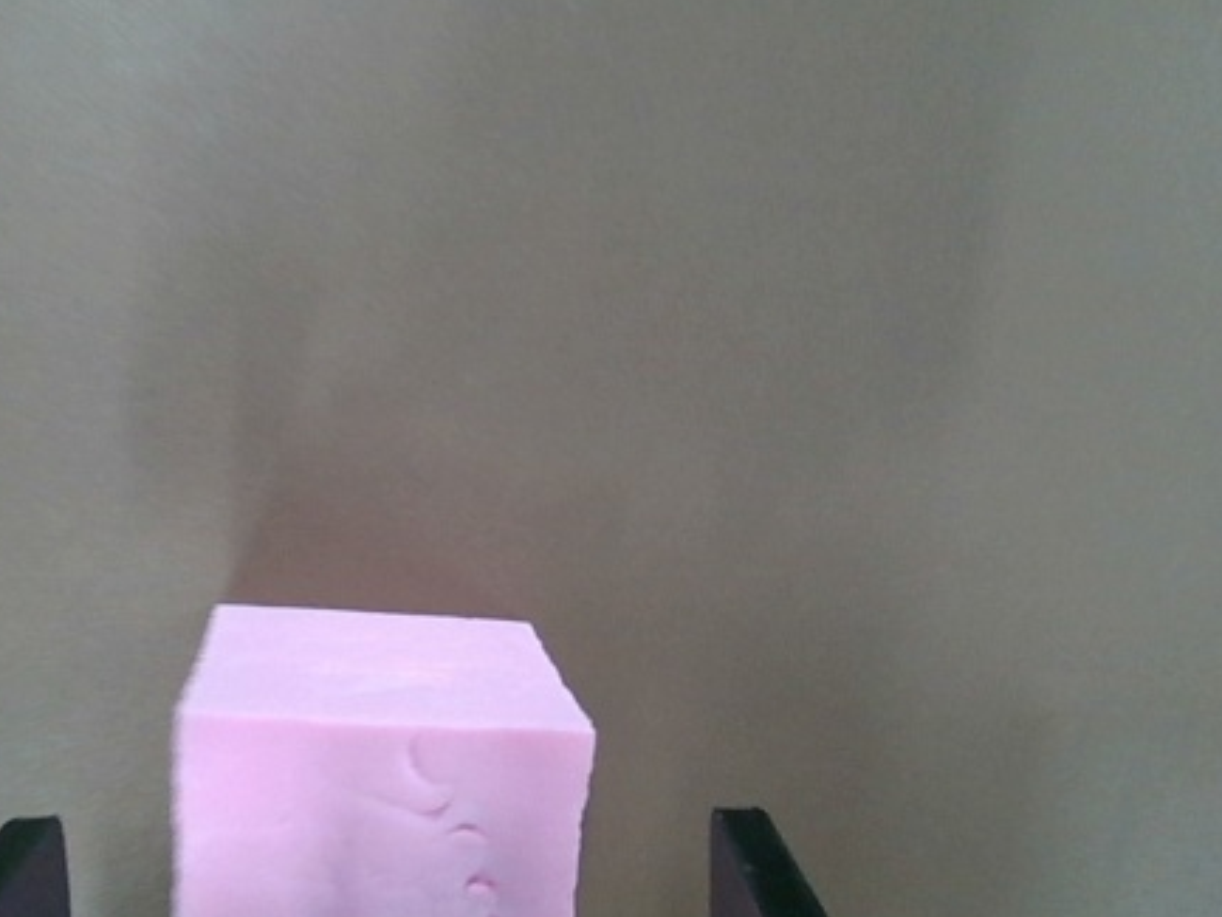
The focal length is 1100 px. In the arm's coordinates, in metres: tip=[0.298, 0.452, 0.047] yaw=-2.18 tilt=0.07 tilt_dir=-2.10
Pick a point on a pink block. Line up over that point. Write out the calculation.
Pink block: at (376, 881)
Where the gripper would land: (389, 830)
Offset right in the image ≈ -0.002 m
Offset up in the image ≈ 0.000 m
Image right, in the arm's axes = (cos(yaw), sin(yaw)) = (cos(-2.18), sin(-2.18)) = (-0.572, -0.820)
Image up, in the arm's axes = (-sin(yaw), cos(yaw)) = (0.820, -0.572)
Move = offset right × image right + offset up × image up = -0.002 × (-0.572, -0.820) + 0.000 × (0.820, -0.572) = (0.001, 0.002) m
Goal = tip + move = (0.298, 0.452) + (0.001, 0.002) = (0.299, 0.454) m
Distance to move = √(0.001² + 0.002²) = 0.002 m
Lined up to begin with (within 0.02 m)? 0.002 < 0.02, so yes
